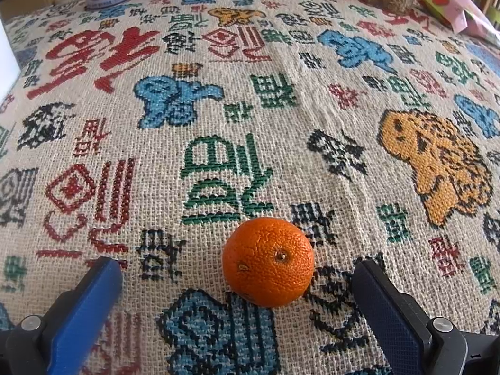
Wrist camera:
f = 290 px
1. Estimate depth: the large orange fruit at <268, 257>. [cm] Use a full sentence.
The large orange fruit at <268, 257> has a depth from the camera of 9 cm.
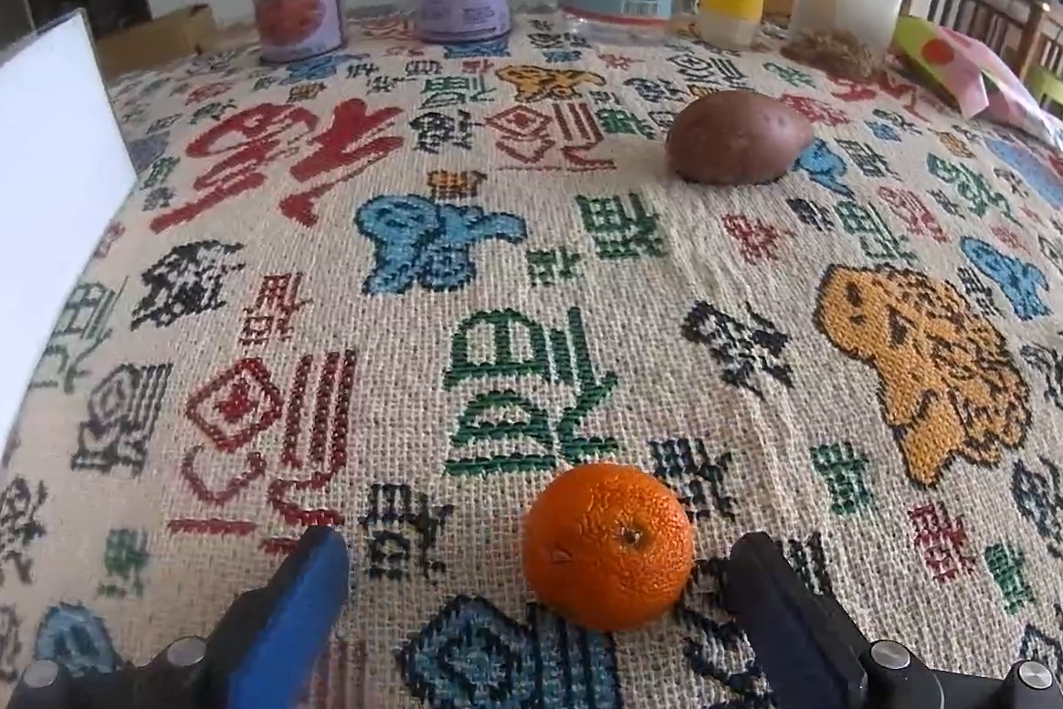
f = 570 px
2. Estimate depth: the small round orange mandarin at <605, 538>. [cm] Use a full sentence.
The small round orange mandarin at <605, 538> has a depth from the camera of 10 cm.
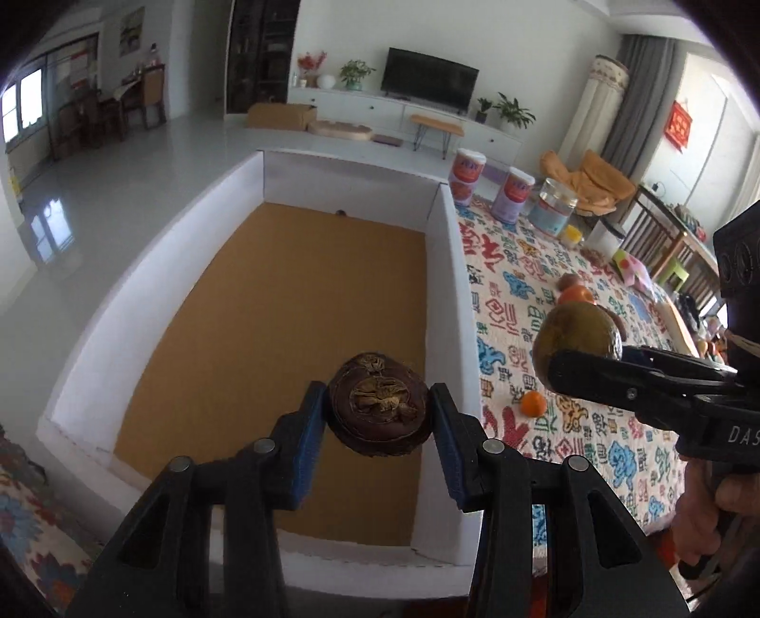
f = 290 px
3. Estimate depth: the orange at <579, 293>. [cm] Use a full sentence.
The orange at <579, 293> has a depth from the camera of 38 cm.
